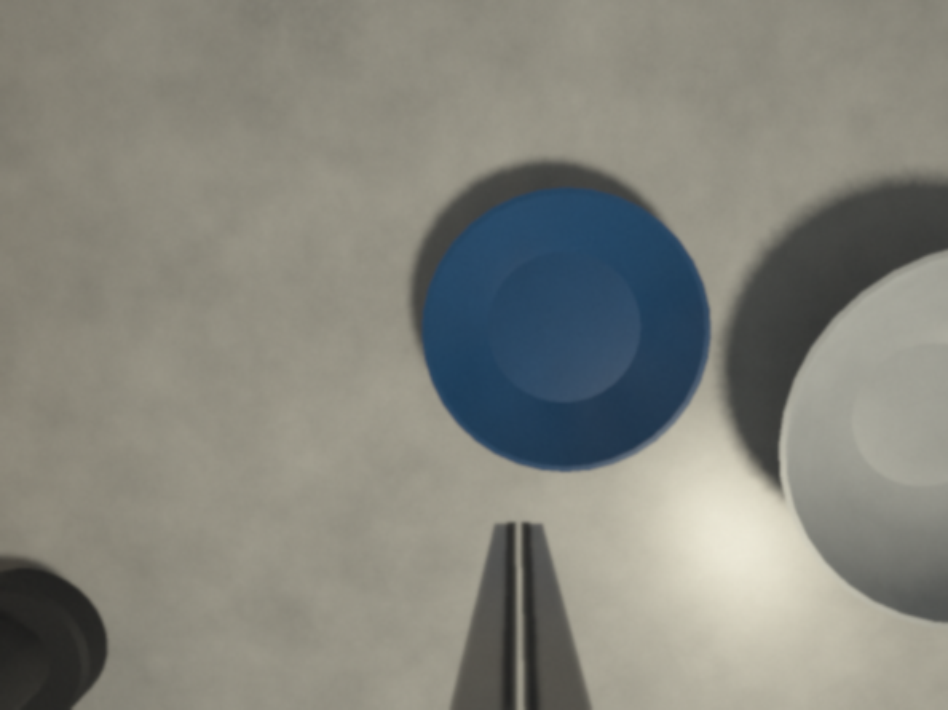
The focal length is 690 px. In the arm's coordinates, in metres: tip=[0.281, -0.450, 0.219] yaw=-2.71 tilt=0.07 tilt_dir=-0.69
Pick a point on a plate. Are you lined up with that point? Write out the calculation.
Plate: at (565, 329)
Where the gripper would land: (529, 326)
Gap right in the image: about 0.019 m
Gap up in the image: about -0.001 m
Image right, in the arm's axes = (cos(yaw), sin(yaw)) = (cos(-2.71), sin(-2.71)) = (-0.908, -0.418)
Image up, in the arm's axes = (-sin(yaw), cos(yaw)) = (0.418, -0.908)
Move = gap right * image right + gap up * image up = 0.019 * (-0.908, -0.418) + (-0.001) * (0.418, -0.908) = (-0.018, -0.007) m
Target = tip + move = (0.281, -0.450) + (-0.018, -0.007) = (0.263, -0.457) m
Distance to move = sqrt((-0.018)^2 + (-0.007)^2) = 0.019 m
Lined up (within 0.02 m)? 0.019 < 0.02, so yes
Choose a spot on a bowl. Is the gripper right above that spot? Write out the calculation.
Bowl: at (916, 442)
Where the gripper would land: (529, 326)
Gap right in the image: about 0.206 m
Gap up in the image: about -0.065 m
Image right, in the arm's axes = (cos(yaw), sin(yaw)) = (cos(-2.71), sin(-2.71)) = (-0.908, -0.418)
Image up, in the arm's axes = (-sin(yaw), cos(yaw)) = (0.418, -0.908)
Move = gap right * image right + gap up * image up = 0.206 * (-0.908, -0.418) + (-0.065) * (0.418, -0.908) = (-0.214, -0.027) m
Target = tip + move = (0.281, -0.450) + (-0.214, -0.027) = (0.067, -0.477) m
Distance to move = sqrt((-0.214)^2 + (-0.027)^2) = 0.216 m
Lined up (within 0.02 m)? 0.216 >= 0.02, so no
